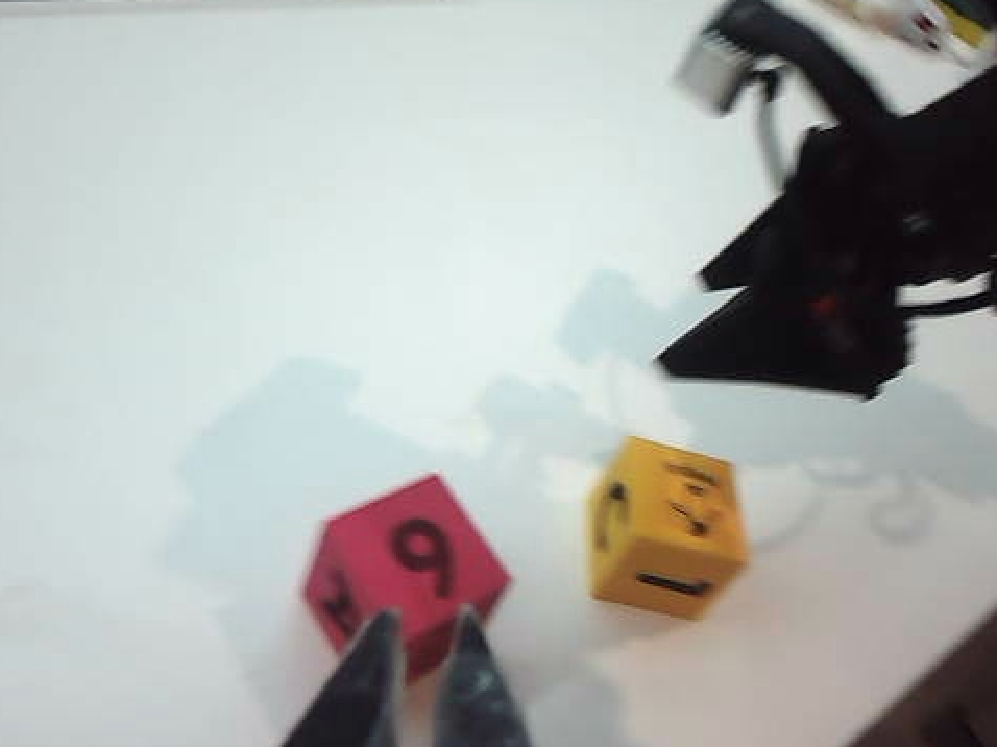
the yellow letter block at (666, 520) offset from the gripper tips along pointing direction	22 cm.
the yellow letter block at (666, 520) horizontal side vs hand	Right.
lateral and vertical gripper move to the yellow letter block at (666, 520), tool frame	Right: 7 cm, then down: 20 cm.
